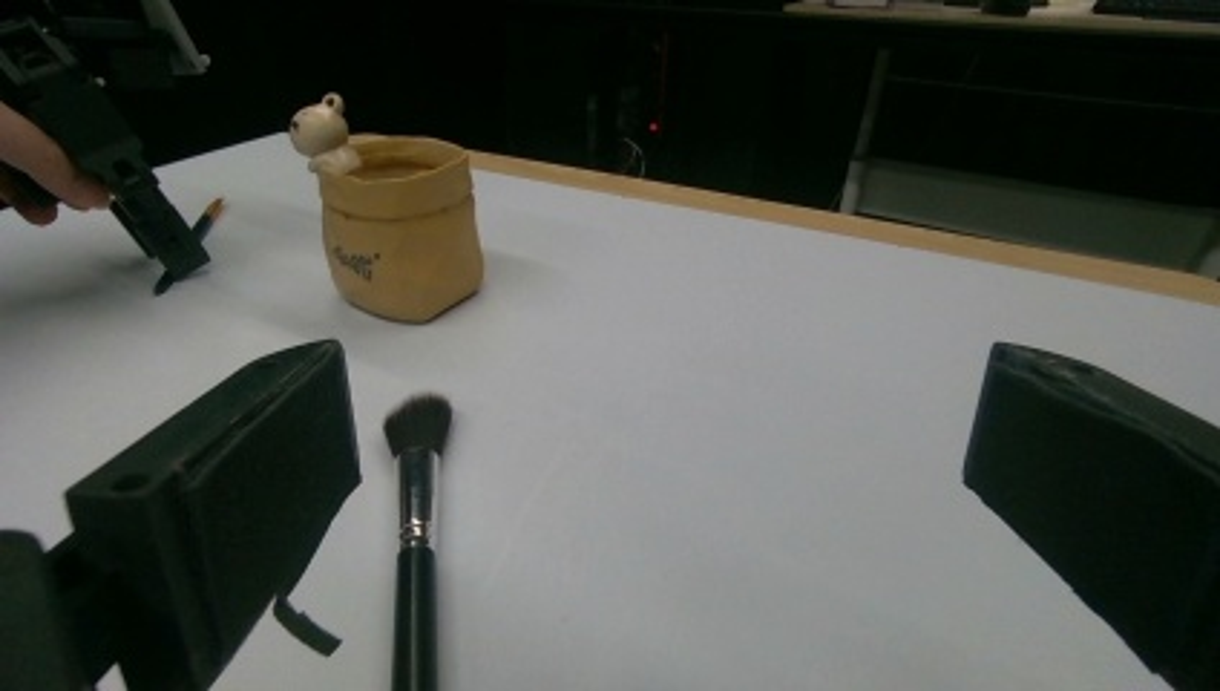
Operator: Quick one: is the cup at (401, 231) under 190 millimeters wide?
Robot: yes
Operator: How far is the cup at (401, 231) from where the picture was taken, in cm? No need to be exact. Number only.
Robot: 30
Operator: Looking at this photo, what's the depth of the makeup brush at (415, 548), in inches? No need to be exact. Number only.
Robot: 8
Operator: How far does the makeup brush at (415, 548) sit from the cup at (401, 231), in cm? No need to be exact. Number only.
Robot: 16
